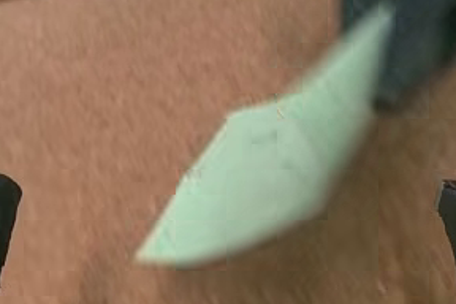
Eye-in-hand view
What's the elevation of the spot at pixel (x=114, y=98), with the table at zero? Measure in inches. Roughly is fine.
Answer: 0 inches
